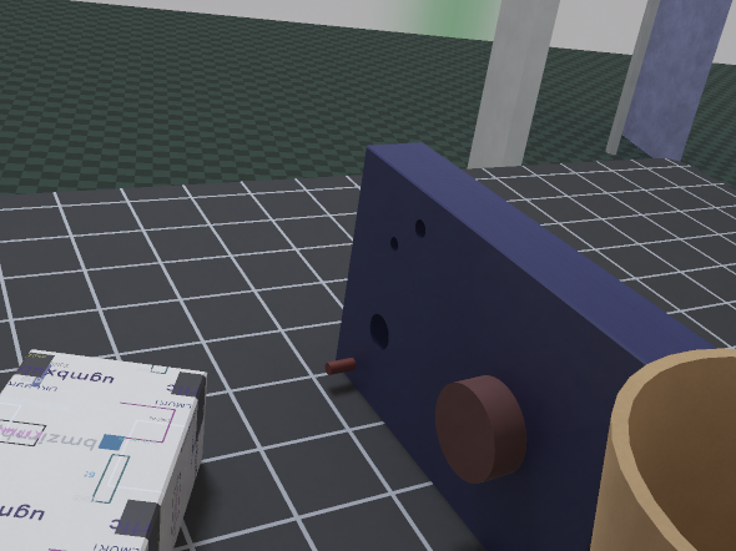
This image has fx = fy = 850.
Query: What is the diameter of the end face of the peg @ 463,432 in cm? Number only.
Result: 2.7
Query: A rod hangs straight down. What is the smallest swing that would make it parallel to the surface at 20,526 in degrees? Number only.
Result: 90
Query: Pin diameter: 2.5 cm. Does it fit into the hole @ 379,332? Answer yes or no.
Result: no
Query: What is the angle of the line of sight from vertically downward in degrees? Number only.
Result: 61
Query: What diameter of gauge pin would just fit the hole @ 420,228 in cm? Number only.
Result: 0.6
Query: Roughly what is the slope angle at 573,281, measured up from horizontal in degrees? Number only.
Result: 0
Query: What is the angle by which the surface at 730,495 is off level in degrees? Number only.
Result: 82
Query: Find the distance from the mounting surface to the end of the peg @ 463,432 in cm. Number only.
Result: 1.0
